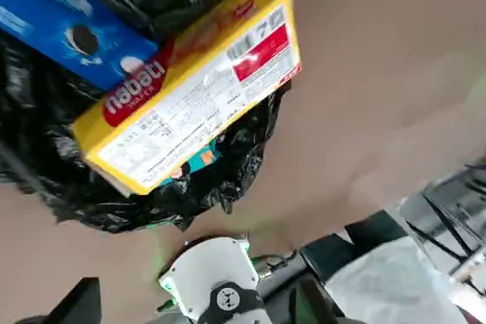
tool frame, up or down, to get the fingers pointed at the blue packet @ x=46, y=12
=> Up.
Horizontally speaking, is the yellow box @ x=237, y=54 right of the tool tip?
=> Yes.
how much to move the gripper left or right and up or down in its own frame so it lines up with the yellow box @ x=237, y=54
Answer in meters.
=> Right by 0.021 meters; up by 0.131 meters.
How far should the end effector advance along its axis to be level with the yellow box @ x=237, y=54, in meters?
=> Approx. 0.124 meters.
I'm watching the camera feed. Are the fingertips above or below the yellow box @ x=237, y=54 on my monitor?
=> Below.
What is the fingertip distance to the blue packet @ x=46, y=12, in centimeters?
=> Roughly 19.1 centimeters.
